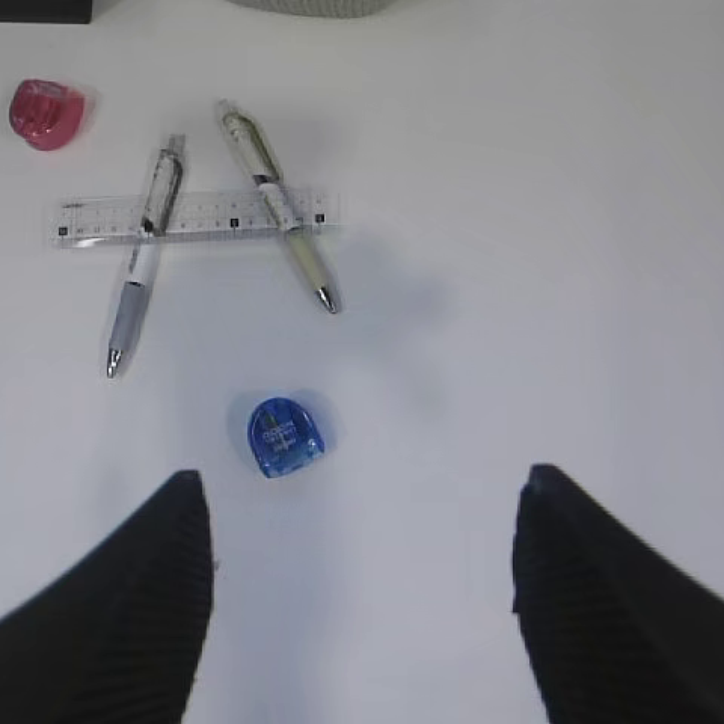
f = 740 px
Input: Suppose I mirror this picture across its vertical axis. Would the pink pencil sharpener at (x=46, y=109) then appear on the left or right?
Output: right
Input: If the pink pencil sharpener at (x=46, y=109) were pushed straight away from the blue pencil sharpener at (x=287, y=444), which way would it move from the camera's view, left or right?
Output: left
